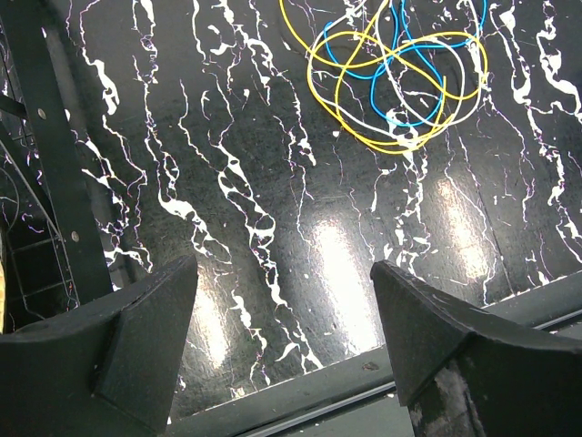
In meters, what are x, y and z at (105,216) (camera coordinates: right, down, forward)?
(-0.164, -0.005, 0.310)

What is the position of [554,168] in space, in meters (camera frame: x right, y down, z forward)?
(0.253, -0.051, 0.339)

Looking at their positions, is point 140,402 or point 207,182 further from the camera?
point 207,182

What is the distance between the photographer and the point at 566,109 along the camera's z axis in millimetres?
344

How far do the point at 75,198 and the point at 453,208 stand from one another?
0.322m

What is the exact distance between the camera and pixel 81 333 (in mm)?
67

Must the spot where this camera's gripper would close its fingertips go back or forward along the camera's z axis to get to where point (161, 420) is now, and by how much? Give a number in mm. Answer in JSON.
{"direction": "back", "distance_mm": 42}

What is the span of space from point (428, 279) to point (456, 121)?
15.1cm

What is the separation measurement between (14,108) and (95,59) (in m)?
0.106

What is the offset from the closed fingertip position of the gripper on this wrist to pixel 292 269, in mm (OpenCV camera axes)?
(2, 23, 167)

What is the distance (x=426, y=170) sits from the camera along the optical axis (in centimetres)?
33.0

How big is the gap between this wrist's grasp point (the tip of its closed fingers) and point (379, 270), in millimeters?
38

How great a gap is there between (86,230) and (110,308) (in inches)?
8.52

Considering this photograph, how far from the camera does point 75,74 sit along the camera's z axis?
31.7 cm

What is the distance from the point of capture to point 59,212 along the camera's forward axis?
9.60 inches

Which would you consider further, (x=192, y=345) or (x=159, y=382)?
(x=192, y=345)

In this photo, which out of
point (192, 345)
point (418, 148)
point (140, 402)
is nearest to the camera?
point (140, 402)

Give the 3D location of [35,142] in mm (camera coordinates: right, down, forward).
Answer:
(-177, -55, 241)

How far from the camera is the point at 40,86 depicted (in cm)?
26.7

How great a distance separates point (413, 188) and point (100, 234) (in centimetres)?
28.4

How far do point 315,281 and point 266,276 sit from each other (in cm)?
4.3

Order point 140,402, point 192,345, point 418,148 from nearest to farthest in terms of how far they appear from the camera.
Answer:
point 140,402 < point 192,345 < point 418,148

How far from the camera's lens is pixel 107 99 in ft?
1.039

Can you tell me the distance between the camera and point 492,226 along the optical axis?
1.085 feet

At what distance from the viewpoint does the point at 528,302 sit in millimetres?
332

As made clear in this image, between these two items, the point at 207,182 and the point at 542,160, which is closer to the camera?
the point at 207,182

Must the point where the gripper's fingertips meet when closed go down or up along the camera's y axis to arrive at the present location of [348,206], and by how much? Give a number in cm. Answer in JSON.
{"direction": "up", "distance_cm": 3.4}
